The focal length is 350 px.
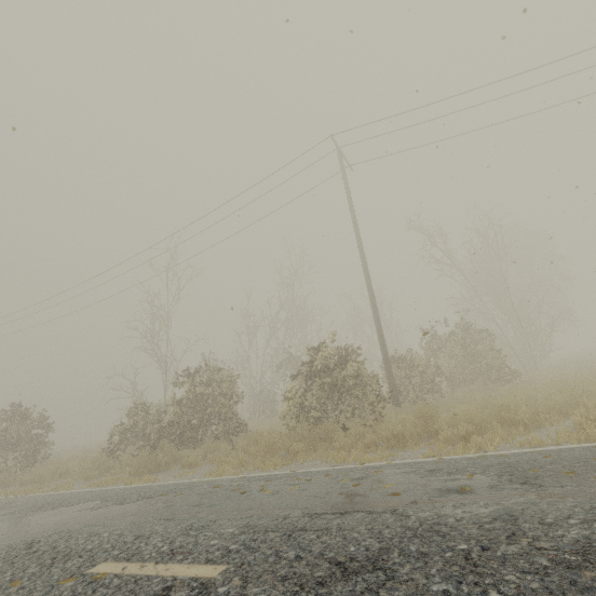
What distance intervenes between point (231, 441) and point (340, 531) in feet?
34.4

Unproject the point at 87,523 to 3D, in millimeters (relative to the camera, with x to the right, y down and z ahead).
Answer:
(-2963, 3203, 5219)

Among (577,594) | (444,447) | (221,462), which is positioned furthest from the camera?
(221,462)

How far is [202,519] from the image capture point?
4294 millimetres

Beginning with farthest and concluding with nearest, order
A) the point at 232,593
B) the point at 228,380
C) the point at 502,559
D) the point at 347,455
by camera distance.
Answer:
the point at 228,380, the point at 347,455, the point at 232,593, the point at 502,559

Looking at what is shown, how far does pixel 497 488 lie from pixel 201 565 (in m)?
2.83

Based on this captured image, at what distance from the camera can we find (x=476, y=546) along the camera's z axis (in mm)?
2406

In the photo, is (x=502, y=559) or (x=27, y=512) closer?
(x=502, y=559)

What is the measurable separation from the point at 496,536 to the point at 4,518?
327 inches

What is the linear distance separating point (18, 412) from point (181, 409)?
8.80 metres

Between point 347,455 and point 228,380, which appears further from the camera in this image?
point 228,380

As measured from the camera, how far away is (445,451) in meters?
6.43

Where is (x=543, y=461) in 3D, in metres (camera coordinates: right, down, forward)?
(2.96, 1.97, 4.09)

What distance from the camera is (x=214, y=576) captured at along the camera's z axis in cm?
278

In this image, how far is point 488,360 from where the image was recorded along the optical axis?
14587mm

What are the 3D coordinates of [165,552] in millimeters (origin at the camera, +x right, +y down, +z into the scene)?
(-1247, 2428, 3477)

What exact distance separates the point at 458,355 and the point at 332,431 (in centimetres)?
929

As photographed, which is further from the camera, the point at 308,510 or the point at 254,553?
the point at 308,510

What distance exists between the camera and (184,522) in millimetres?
4351

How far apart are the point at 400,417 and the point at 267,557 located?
6.84 meters

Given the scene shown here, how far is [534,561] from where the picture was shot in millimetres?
2095

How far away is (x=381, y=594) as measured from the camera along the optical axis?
211 cm

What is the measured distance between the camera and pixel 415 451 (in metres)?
6.91
